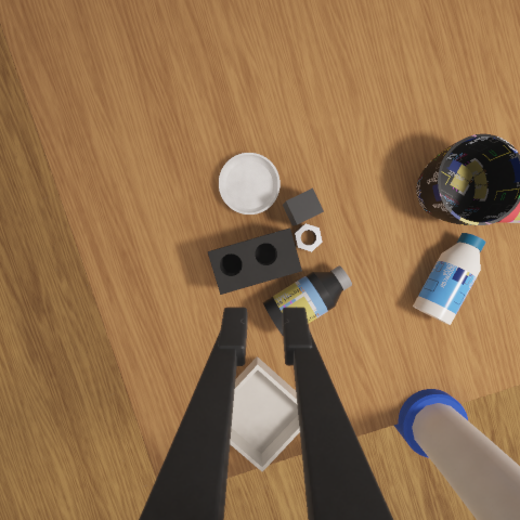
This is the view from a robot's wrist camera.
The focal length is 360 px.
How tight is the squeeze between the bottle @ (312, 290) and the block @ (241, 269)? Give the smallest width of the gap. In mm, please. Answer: 13
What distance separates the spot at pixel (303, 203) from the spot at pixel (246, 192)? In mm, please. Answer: 85
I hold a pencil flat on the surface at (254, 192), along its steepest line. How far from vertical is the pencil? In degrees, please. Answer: 90
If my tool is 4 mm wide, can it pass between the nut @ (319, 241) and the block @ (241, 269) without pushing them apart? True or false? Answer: True.
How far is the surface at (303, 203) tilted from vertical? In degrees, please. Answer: 90
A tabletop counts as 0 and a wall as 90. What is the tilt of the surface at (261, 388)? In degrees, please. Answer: 0
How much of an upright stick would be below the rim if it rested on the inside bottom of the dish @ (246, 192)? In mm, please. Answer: 11
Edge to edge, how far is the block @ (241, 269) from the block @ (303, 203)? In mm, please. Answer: 11
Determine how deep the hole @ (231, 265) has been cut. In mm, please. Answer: 40
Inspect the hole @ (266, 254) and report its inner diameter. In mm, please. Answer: 26
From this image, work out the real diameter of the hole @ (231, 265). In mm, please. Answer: 26
